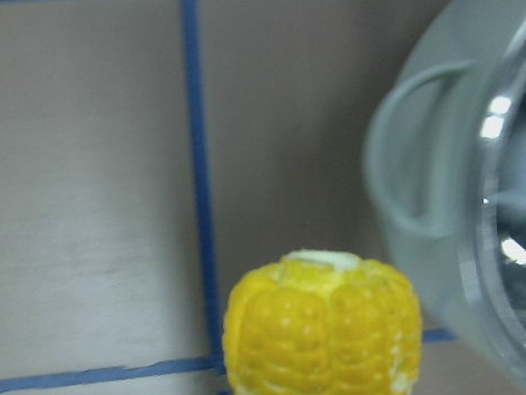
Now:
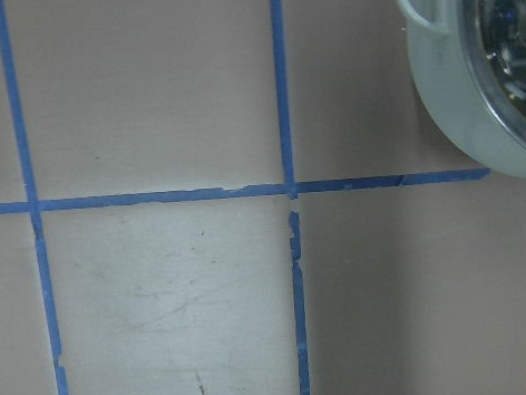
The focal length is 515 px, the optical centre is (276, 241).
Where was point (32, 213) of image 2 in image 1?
out of view
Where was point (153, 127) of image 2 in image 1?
out of view
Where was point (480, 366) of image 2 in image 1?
out of view
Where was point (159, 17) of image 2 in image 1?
out of view
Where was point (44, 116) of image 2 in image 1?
out of view
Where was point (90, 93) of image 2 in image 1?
out of view
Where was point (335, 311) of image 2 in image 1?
out of view
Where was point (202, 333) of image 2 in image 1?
out of view
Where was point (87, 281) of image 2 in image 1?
out of view
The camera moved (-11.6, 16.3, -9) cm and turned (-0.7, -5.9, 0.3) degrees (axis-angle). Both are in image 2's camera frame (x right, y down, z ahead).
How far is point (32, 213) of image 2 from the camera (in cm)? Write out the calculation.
Same point in image 1: out of view, so can't triangulate
Estimated depth ≈ 47.8 cm
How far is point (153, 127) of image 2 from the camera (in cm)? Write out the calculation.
Same point in image 1: out of view, so can't triangulate
Estimated depth ≈ 46.3 cm
